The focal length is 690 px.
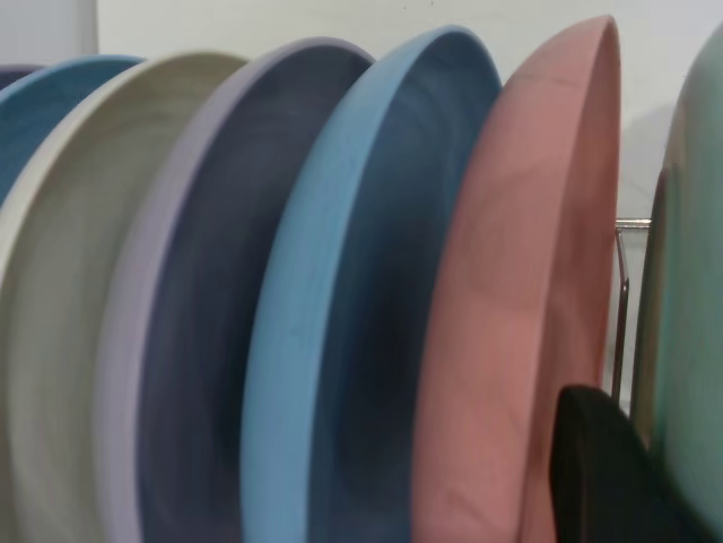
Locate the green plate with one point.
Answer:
(695, 283)

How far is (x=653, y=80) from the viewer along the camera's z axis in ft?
0.897

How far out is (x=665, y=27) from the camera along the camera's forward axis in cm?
26.9

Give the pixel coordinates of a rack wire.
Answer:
(621,304)

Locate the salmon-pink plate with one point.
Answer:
(520, 318)

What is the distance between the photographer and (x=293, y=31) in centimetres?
33.6
